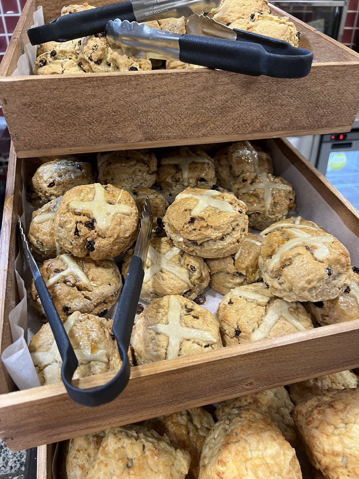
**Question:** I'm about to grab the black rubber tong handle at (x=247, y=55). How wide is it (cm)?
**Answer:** Around 3.5 cm across.

